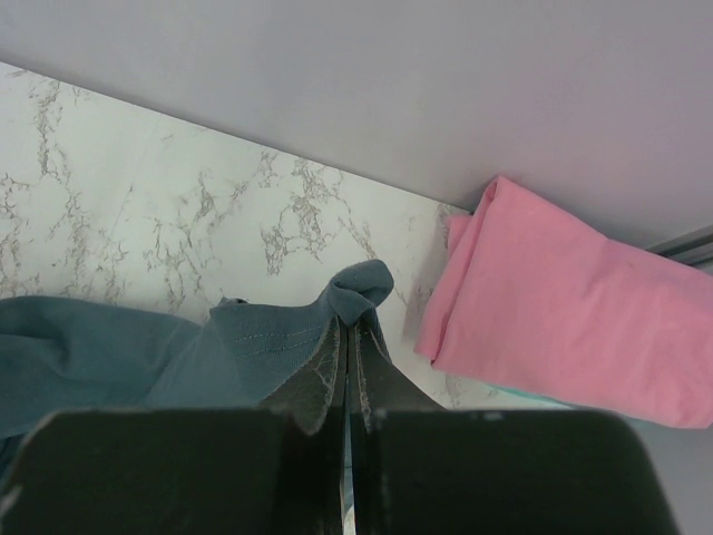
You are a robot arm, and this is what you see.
The camera's distance to the spot at (464, 253) is greater than its distance to the spot at (667, 124) by 3.5 in.
The spot at (464, 253) and the spot at (550, 271) sit about 3.2 in from each other.
The spot at (667, 124) lies at a distance from the spot at (117, 399) of about 18.9 in.
The distance of the spot at (544, 239) from the spot at (223, 313) is about 13.4 in.
Along the camera's viewing axis, the spot at (550, 271) is 15.9 in out.
